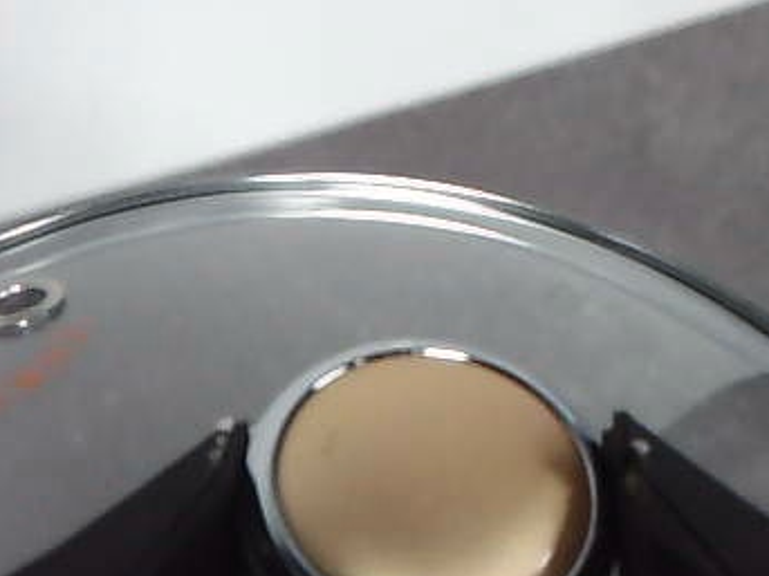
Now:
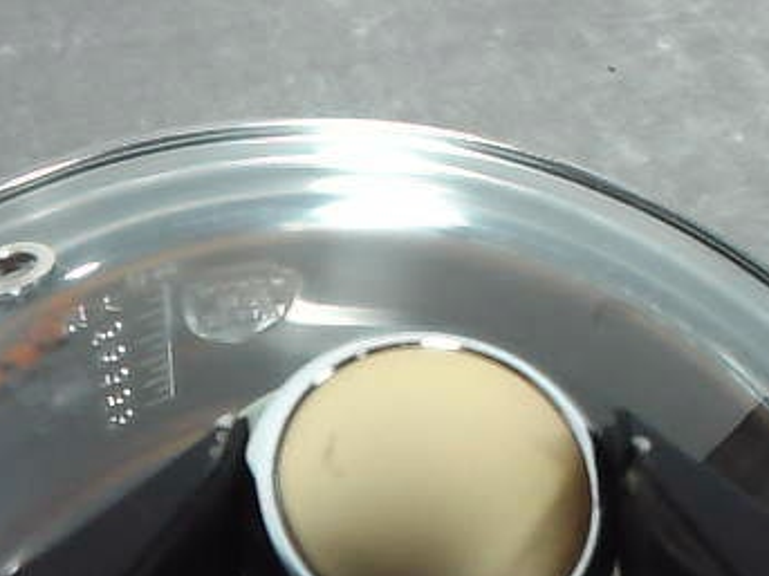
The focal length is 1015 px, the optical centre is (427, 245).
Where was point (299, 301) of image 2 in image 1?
out of view
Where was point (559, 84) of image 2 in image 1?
hidden
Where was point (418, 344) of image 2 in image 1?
moved
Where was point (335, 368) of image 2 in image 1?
moved
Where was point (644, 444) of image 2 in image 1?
on the gripper
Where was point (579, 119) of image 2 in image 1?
hidden
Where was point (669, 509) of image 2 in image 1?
on the gripper
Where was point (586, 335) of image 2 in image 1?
out of view
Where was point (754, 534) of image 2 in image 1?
on the gripper
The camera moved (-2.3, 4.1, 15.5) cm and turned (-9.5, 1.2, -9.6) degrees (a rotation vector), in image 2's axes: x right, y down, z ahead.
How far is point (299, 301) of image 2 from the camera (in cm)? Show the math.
Same point in image 1: out of view, so can't triangulate
Depth ≈ 21.2 cm
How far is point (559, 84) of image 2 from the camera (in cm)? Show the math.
Same point in image 1: hidden, so can't triangulate
Depth ≈ 47.9 cm
